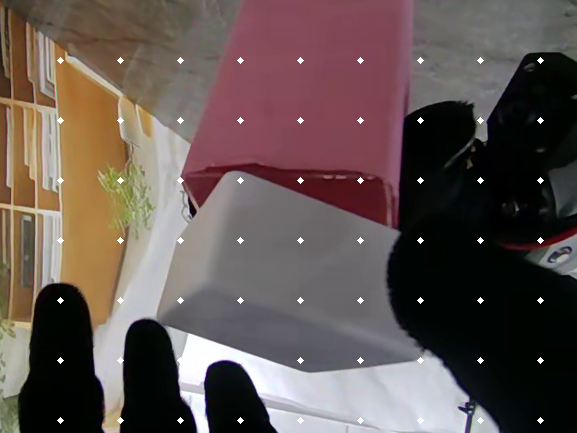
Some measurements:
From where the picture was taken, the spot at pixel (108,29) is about 19.6 inches away.
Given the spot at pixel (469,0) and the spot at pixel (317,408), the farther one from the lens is the spot at pixel (317,408).
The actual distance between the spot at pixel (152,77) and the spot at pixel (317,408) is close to 63.2 inches.
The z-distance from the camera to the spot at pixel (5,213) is 16.4 inches.
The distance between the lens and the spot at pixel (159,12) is 17.7 inches.
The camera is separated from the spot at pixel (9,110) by 17.4 inches.
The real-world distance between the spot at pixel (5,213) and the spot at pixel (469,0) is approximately 17.4 inches.
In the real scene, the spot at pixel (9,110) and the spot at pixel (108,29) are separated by 5.7 inches, point to point.
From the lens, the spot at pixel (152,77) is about 24.7 inches away.
